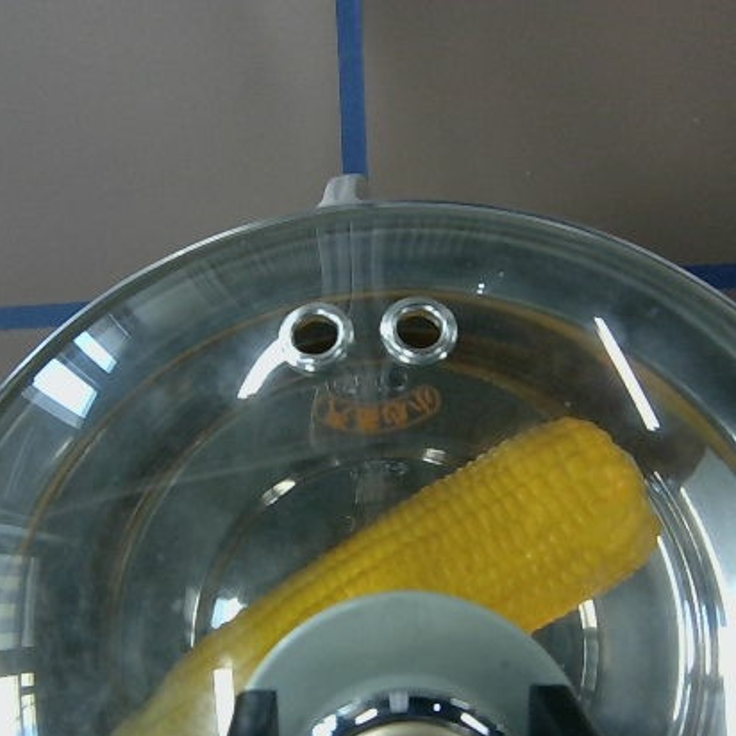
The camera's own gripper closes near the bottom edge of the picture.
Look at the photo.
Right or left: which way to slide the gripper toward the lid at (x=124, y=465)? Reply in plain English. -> To grasp the lid at (x=124, y=465), the jaws have to slide left.
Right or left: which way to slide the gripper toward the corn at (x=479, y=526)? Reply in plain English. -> To grasp the corn at (x=479, y=526), the jaws have to slide right.
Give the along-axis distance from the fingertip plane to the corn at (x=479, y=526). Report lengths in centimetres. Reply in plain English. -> The gripper's remaining advance to be level with the corn at (x=479, y=526) is 7.0 centimetres.
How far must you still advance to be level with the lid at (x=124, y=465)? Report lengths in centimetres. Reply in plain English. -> For the fingertips to be even with the lid at (x=124, y=465), the arm must advance 7.4 centimetres.
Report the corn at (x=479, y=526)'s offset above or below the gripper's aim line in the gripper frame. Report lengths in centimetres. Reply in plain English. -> The TCP, moving up or down in the gripper frame to center on the corn at (x=479, y=526), needs to go 2.6 centimetres up.
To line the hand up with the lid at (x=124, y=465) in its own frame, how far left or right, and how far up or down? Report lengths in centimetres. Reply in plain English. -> To line the gripper up with the lid at (x=124, y=465) in its own frame, it should move 7.2 centimetres left and 4.2 centimetres up.
